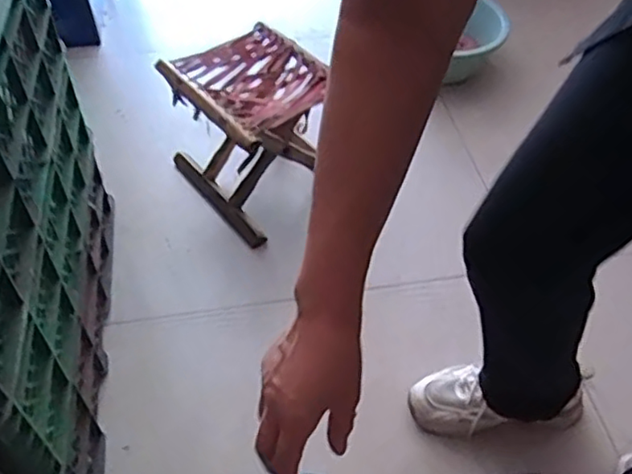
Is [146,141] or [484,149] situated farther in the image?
[484,149]

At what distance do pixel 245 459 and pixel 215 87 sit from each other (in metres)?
0.612

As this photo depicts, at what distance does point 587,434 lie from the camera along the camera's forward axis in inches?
36.79

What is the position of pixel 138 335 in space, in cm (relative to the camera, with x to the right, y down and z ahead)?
(-29.7, 16.5, 105.1)

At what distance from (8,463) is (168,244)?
0.599 meters

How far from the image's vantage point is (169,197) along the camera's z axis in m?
1.236

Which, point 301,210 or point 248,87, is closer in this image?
point 248,87

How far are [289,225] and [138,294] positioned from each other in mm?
332

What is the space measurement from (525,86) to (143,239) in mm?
928

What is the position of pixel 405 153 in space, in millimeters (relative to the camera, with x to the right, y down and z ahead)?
(65, -60, 454)

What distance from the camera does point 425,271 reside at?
115.7 cm

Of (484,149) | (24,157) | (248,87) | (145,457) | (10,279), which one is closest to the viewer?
(10,279)

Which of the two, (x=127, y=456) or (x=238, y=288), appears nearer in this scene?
(x=127, y=456)

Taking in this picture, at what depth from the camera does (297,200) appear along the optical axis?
128.0 cm

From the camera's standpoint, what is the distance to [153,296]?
3.586 ft

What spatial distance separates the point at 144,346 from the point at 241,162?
1.257 ft

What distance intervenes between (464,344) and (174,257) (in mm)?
547

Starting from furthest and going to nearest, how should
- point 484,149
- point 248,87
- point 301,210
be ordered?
1. point 484,149
2. point 301,210
3. point 248,87

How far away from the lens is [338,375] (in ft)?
1.523

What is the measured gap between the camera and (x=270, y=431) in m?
0.484

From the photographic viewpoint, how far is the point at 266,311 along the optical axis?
1077 millimetres

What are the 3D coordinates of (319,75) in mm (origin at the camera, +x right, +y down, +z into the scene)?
(6, -288, 1113)

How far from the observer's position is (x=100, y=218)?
1.094 meters
